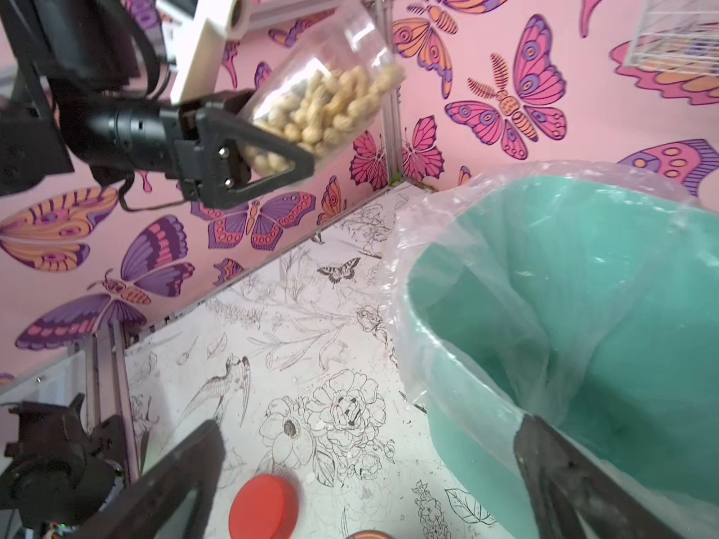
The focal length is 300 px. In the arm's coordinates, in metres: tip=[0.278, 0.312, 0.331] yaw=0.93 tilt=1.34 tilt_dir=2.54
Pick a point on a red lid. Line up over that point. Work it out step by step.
Red lid: pixel (265, 508)
Where the gripper would land: below the image
Error right in the image ≈ -0.171 m
Error up in the image ≈ 0.055 m
Image right, in the arm's axes = (cos(yaw), sin(yaw)) = (cos(0.93), sin(0.93)) = (0.598, 0.802)
Image up, in the arm's axes = (-sin(yaw), cos(yaw)) = (-0.802, 0.598)
Move = error right × image right + error up × image up = -0.171 × (0.598, 0.802) + 0.055 × (-0.802, 0.598) = (-0.146, -0.104) m
Goal = tip + move = (0.278, 0.312) + (-0.146, -0.104) = (0.132, 0.208) m
Length of the move = √((-0.146)² + (-0.104)²) = 0.179 m
Lined up already (within 0.02 m)? 0.179 ≥ 0.02, so no
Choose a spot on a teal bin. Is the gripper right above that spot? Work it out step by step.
Teal bin: pixel (609, 309)
Where the gripper would land: below the image
Error right in the image ≈ 0.211 m
Error up in the image ≈ 0.166 m
Image right, in the arm's axes = (cos(yaw), sin(yaw)) = (cos(0.93), sin(0.93)) = (0.598, 0.802)
Image up, in the arm's axes = (-sin(yaw), cos(yaw)) = (-0.802, 0.598)
Move = error right × image right + error up × image up = 0.211 × (0.598, 0.802) + 0.166 × (-0.802, 0.598) = (-0.007, 0.268) m
Goal = tip + move = (0.278, 0.312) + (-0.007, 0.268) = (0.271, 0.580) m
Length of the move = √((-0.007)² + 0.268²) = 0.268 m
Lined up (within 0.02 m)? 0.268 ≥ 0.02, so no
